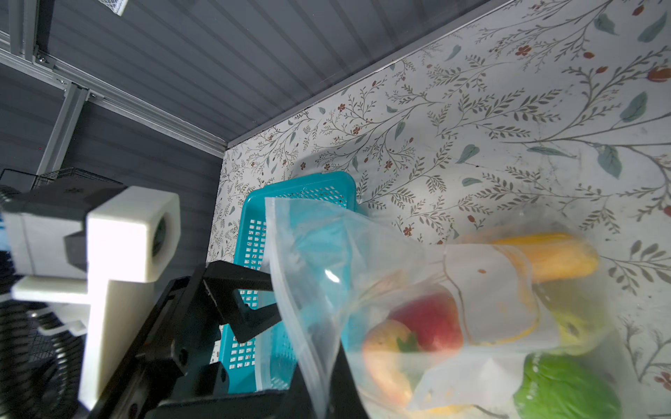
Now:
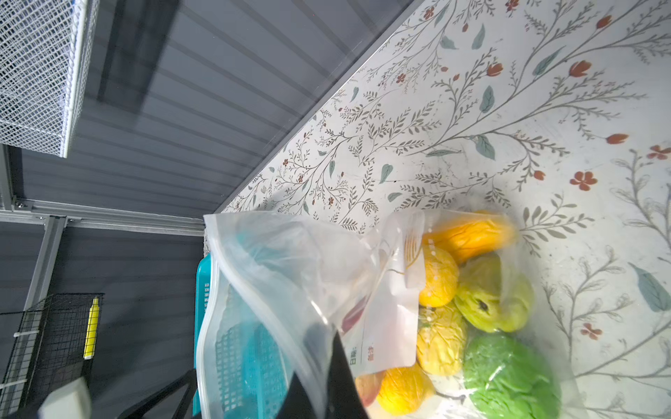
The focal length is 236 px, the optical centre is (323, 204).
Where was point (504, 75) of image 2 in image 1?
[669, 85]
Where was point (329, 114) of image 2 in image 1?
[413, 68]
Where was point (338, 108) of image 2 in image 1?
[426, 64]
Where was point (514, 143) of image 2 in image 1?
[653, 167]
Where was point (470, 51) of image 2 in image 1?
[635, 42]
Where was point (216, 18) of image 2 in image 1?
out of view
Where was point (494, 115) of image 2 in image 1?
[637, 128]
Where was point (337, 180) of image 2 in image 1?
[403, 145]
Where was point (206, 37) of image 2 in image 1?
out of view
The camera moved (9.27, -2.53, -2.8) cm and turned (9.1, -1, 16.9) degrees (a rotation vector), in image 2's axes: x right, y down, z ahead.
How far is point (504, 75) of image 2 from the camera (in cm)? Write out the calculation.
Same point in image 1: (669, 85)
Lens distortion: small, but non-square pixels can throw off triangulation
Estimated depth ≈ 27.5 cm
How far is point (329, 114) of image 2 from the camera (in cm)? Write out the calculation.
Same point in image 1: (413, 68)
Lens distortion: small, but non-square pixels can throw off triangulation
Estimated depth ≈ 47.8 cm
